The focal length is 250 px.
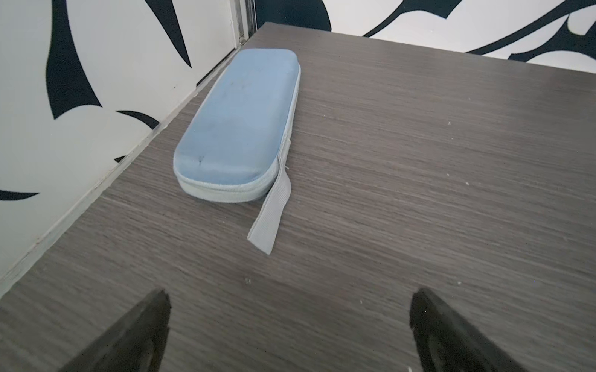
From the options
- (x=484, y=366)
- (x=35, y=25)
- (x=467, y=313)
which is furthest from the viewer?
(x=35, y=25)

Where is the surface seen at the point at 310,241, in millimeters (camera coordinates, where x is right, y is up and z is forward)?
(9, -35, 182)

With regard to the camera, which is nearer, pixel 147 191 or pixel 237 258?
pixel 237 258

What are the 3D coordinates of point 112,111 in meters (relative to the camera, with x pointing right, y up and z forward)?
(-0.204, 0.077, 0.263)

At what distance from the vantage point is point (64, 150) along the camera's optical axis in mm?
231

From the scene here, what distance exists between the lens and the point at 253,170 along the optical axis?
0.174 metres

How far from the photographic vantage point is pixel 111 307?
0.156 metres

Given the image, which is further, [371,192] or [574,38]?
[574,38]

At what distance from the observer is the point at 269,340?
0.149 m

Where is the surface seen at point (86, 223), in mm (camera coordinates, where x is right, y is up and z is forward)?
(-159, -26, 186)

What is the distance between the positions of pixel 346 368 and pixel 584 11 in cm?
46.9

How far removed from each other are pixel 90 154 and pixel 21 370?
0.601ft

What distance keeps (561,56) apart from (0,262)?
0.666m

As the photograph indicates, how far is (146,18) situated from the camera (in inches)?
10.44

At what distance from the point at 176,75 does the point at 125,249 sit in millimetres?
248

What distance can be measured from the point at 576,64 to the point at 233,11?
0.509m

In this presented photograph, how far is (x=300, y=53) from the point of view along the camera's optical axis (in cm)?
33.3

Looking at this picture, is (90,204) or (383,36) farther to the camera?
(383,36)

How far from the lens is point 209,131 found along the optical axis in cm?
18.7

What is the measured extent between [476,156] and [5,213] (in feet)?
1.340

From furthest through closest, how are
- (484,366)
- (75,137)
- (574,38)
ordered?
(574,38)
(75,137)
(484,366)

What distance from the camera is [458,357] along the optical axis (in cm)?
7.6

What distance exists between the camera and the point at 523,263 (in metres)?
0.178
